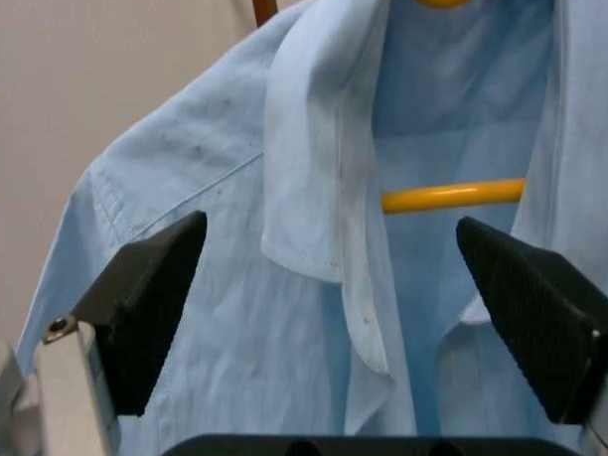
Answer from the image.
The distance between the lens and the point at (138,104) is 53.9 cm.
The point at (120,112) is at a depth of 52.6 cm.
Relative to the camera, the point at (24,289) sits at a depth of 42.9 cm.
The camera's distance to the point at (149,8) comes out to 55.9 cm.
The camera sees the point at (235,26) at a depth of 71.5 cm.
